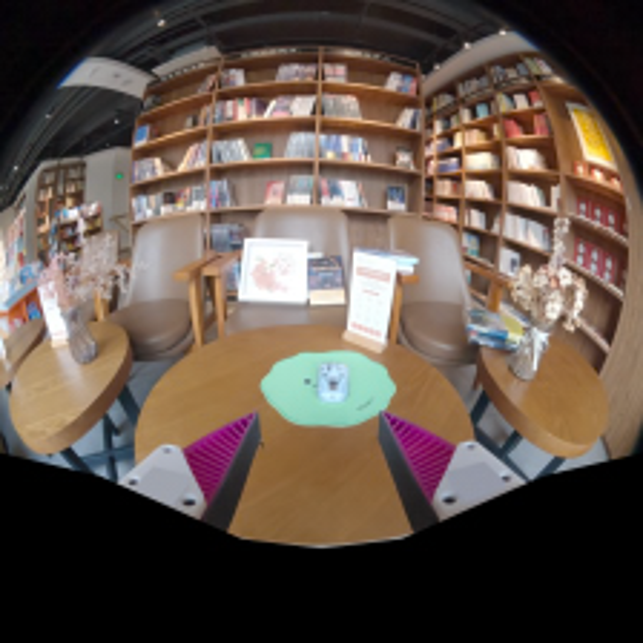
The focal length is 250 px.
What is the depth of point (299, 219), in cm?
113.7
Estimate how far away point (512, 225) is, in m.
1.785
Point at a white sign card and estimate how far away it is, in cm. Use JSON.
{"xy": [374, 277], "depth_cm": 53.8}
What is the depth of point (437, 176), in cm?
309.6
